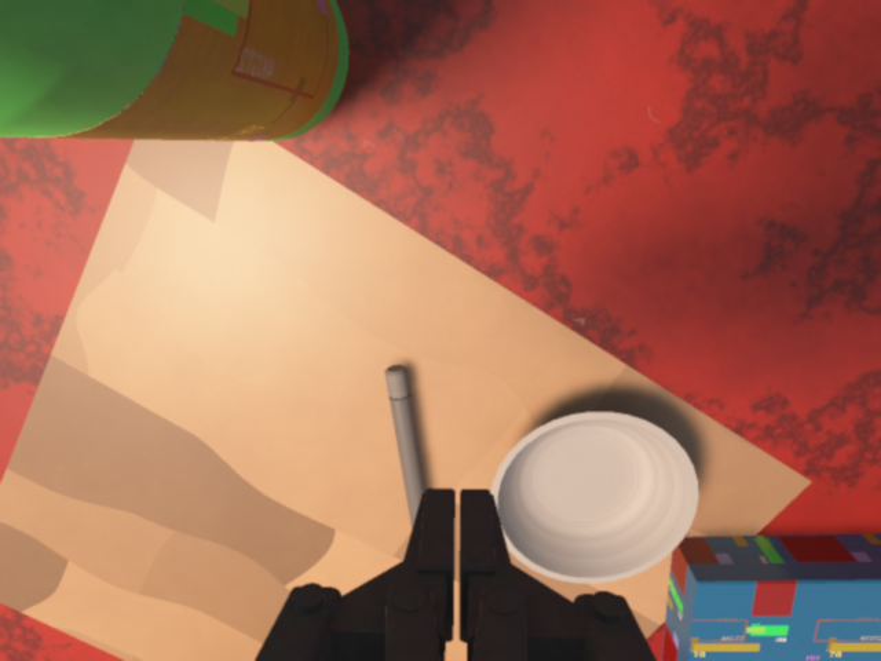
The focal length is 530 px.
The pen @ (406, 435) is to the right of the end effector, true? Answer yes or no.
No
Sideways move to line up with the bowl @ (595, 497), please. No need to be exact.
Right 6 cm
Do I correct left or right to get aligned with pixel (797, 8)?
Right
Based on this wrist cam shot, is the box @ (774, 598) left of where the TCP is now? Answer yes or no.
No
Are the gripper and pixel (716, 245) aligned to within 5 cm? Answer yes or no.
No
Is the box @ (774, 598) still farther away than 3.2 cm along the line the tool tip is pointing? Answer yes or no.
Yes
